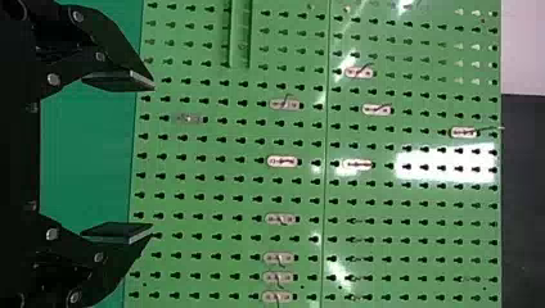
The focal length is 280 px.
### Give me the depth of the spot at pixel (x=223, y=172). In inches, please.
29

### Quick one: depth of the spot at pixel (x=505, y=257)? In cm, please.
80

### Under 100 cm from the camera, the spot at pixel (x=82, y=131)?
Yes

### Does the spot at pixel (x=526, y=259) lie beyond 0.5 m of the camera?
Yes

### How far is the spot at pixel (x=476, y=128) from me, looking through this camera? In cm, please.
79

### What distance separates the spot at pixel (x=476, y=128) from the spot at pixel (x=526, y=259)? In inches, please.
16

